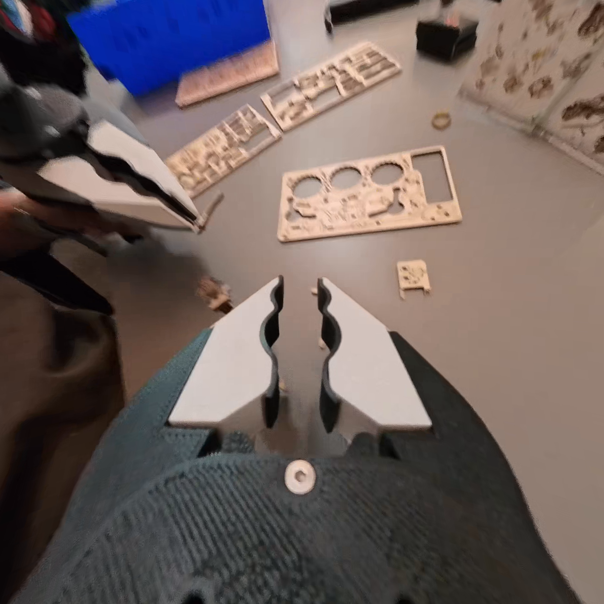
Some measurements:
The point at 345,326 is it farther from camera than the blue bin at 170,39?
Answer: Nope.
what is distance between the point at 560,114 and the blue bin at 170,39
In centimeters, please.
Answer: 52
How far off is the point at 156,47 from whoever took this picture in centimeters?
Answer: 39
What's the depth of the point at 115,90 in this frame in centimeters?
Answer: 48
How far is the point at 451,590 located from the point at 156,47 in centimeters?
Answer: 62
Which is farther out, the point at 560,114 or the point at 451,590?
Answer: point at 560,114
